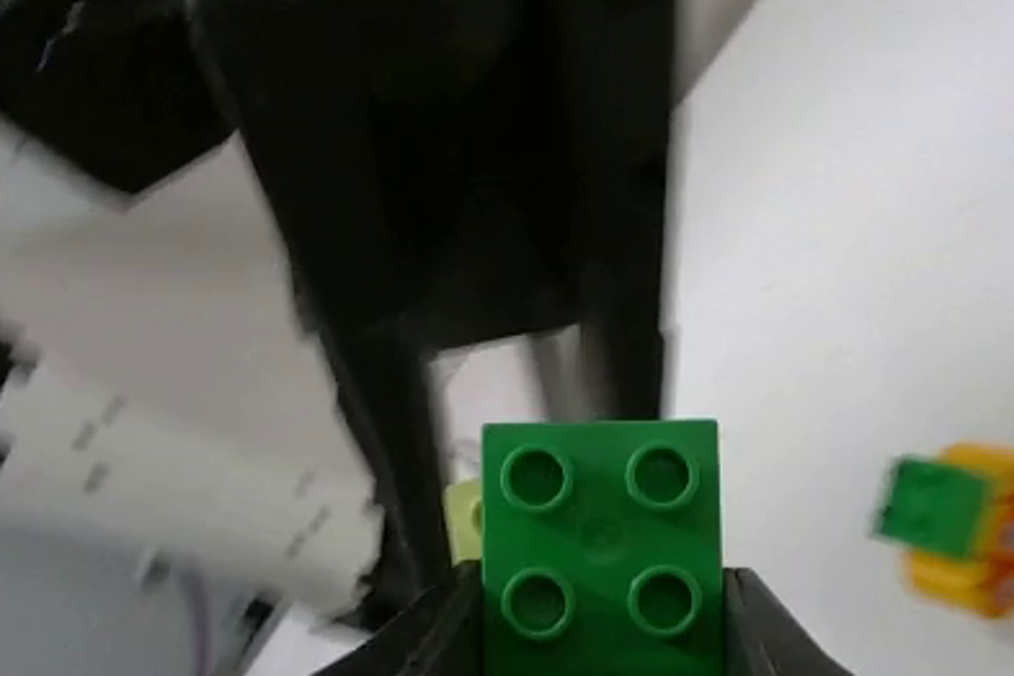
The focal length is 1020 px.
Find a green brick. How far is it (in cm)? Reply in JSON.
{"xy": [605, 509], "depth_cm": 13.1}
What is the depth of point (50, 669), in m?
2.316
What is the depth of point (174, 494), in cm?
47.8
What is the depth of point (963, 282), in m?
0.468
